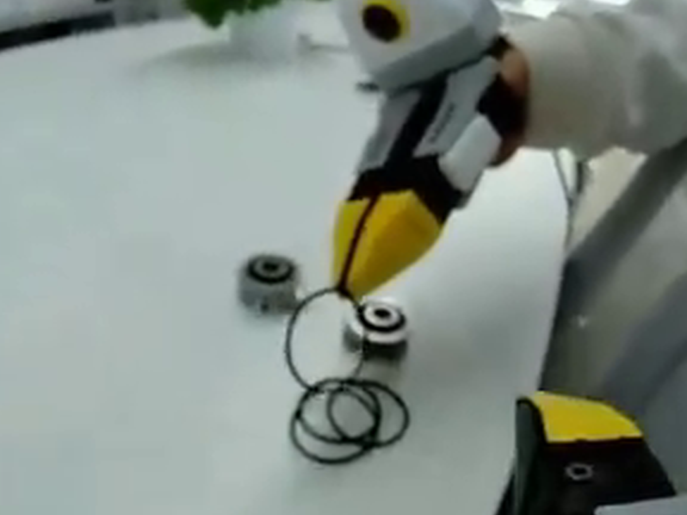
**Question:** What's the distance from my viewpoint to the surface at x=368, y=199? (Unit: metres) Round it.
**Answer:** 0.24

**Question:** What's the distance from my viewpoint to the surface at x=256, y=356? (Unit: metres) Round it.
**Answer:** 0.28

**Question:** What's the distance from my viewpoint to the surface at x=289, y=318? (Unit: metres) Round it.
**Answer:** 0.31

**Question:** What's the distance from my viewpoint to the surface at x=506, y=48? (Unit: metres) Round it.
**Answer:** 0.25

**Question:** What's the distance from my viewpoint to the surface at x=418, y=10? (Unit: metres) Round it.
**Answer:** 0.23

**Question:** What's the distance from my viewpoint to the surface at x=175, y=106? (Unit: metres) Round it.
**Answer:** 0.64

